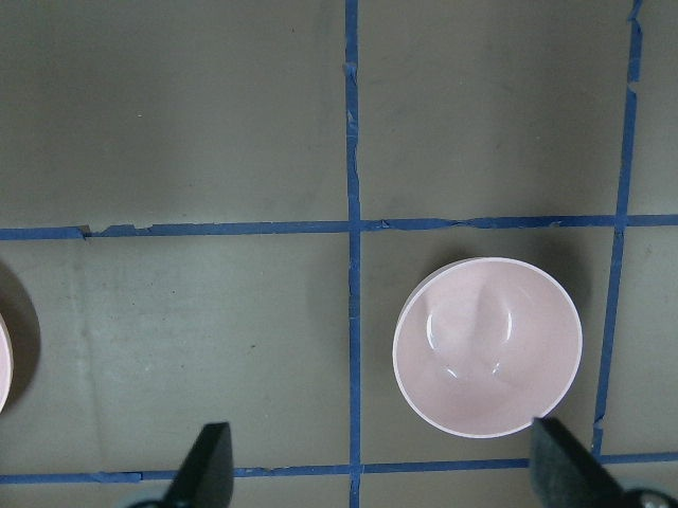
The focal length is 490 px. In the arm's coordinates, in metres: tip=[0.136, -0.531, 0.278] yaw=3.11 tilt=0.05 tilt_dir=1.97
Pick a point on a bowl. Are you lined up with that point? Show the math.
Bowl: pixel (486, 346)
Going straight down, the gripper lands at: (348, 276)
Offset right in the picture ≈ 0.125 m
Offset up in the picture ≈ -0.067 m
Picture right, in the arm's axes = (cos(yaw), sin(yaw)) = (cos(3.11), sin(3.11)) = (-1.000, 0.032)
Picture up, in the arm's axes = (-sin(yaw), cos(yaw)) = (-0.032, -1.000)
Move = offset right × picture right + offset up × picture up = 0.125 × (-1.000, 0.032) + (-0.067) × (-0.032, -1.000) = (-0.123, 0.071) m
Goal = tip + move = (0.136, -0.531) + (-0.123, 0.071) = (0.013, -0.460) m
Length of the move = √((-0.123)² + 0.071²) = 0.142 m
Lined up (within 0.02 m)? 0.142 ≥ 0.02, so no
